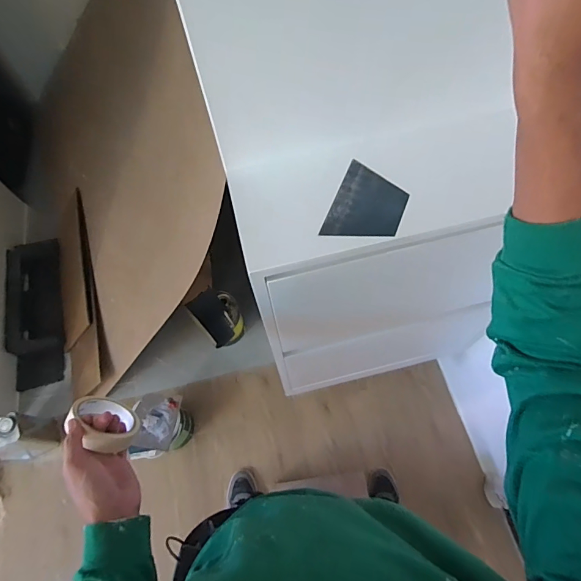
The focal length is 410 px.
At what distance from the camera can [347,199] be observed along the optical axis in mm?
590

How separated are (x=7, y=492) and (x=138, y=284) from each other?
86.5 cm

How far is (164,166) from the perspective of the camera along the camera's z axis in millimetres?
1316

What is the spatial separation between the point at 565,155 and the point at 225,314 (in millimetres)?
1324

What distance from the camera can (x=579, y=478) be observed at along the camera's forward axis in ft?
0.855

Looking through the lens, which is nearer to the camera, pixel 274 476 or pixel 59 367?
pixel 274 476

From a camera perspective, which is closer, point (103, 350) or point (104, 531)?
point (104, 531)

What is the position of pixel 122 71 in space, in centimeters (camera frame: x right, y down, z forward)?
(-60.8, -79.1, 146.8)

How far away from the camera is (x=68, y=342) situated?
1.611 meters

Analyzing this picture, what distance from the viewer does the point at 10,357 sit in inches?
64.42

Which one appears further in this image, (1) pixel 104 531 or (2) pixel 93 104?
(2) pixel 93 104

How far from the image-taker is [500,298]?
337 millimetres

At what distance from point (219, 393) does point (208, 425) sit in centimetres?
12.3

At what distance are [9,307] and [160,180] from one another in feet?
3.028

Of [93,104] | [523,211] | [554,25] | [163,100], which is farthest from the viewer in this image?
[93,104]

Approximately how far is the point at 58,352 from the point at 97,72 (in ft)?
3.730

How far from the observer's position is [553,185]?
0.252m

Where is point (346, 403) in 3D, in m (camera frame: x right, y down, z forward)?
(0.215, 0.434, 1.561)

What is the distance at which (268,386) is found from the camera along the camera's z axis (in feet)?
5.067

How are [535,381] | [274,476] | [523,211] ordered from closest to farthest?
[523,211] < [535,381] < [274,476]

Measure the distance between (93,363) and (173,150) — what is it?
0.809 m

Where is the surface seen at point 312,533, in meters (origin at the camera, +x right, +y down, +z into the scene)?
(0.022, 0.244, 0.407)

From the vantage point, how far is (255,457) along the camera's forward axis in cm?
146.3
